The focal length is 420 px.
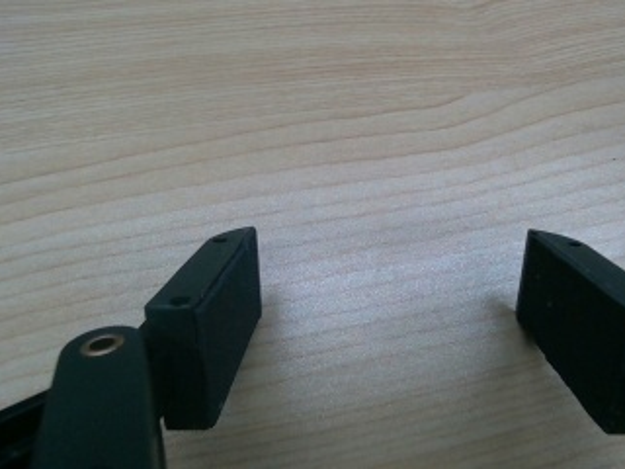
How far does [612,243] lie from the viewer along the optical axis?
0.110 meters

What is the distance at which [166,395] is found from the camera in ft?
0.228

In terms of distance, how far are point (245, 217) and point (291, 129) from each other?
35 millimetres

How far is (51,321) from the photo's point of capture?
0.112 metres

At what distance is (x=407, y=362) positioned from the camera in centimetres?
10.0

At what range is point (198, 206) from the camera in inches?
4.98

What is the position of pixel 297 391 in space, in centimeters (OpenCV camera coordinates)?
(-0.3, 3.7, 9.9)

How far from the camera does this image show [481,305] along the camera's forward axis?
10.5cm

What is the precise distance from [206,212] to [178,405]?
0.216 ft

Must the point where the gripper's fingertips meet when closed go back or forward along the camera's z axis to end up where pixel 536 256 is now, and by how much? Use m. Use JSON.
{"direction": "back", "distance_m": 0.029}

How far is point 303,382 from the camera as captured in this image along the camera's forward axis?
10.0cm

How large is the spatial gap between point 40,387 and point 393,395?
0.083 meters

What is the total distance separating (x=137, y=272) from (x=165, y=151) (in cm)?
4.1

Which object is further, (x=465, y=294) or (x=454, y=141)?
(x=454, y=141)

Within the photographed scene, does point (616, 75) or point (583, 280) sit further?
point (616, 75)

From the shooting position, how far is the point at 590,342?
66mm

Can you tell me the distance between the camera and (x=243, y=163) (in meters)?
0.133

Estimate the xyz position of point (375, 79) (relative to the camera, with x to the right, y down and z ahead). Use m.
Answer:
(0.023, -0.055, 0.147)

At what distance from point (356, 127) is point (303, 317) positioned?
0.213 feet

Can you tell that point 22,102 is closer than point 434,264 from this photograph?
No

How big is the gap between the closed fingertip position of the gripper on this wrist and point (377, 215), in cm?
1.5

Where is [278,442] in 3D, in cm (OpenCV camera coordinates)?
(-0.7, 4.6, 9.4)

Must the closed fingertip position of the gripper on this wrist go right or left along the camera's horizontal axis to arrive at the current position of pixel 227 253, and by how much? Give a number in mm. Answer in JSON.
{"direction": "left", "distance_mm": 36}

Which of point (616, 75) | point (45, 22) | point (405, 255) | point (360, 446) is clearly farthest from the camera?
point (45, 22)

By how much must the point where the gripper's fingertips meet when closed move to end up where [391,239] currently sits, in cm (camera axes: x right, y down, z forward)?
(0.2, -0.5, 0.5)

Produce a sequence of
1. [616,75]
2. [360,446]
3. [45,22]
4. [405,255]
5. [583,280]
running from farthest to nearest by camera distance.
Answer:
[45,22] > [616,75] > [405,255] > [360,446] > [583,280]

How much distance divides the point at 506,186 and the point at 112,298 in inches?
4.51
